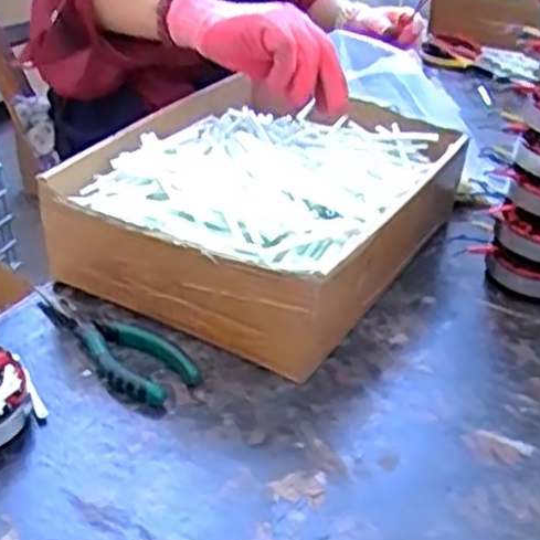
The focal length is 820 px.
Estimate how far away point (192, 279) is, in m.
0.657
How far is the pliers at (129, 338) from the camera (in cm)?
59.3
